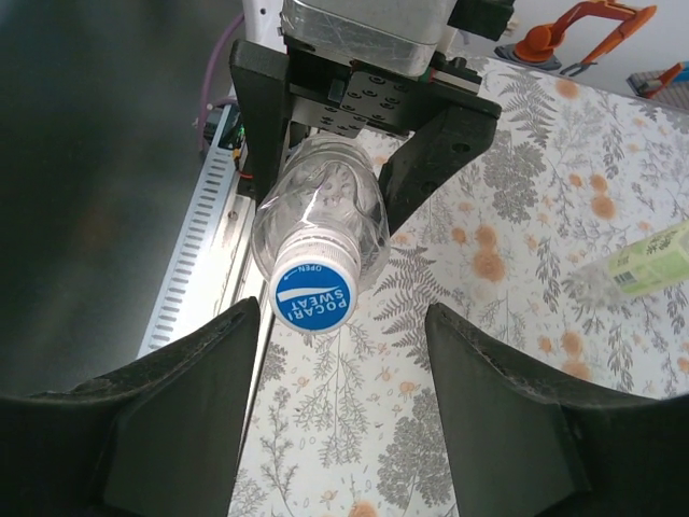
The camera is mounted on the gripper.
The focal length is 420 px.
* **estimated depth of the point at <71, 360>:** 439 mm
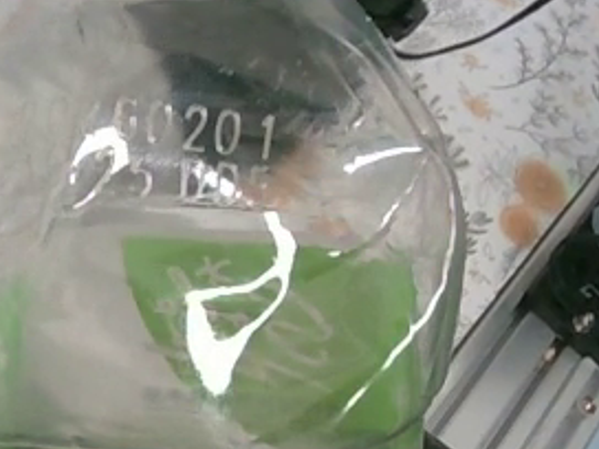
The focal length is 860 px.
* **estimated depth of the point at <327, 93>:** 79 mm
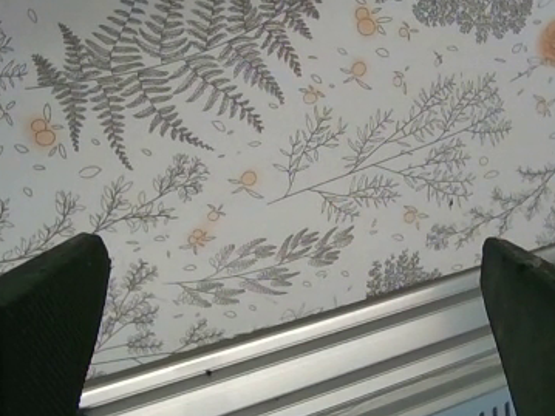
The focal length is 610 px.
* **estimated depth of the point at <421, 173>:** 370 mm
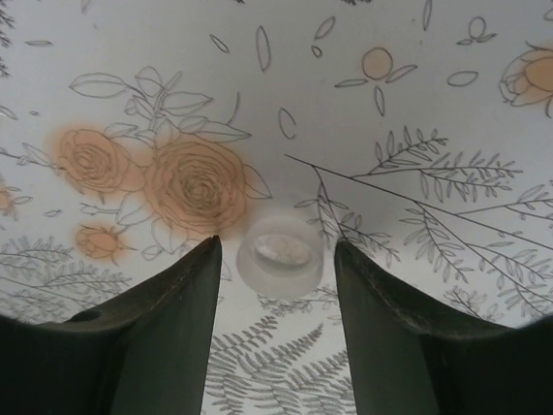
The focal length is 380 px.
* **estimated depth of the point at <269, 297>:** 168 mm
